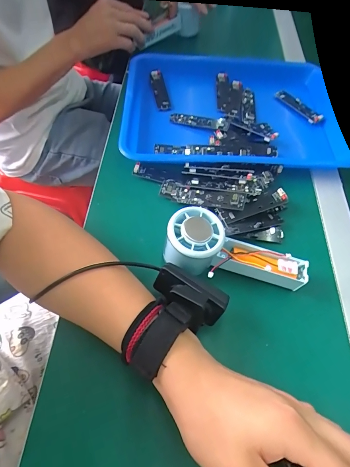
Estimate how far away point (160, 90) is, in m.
0.51
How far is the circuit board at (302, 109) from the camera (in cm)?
50.4
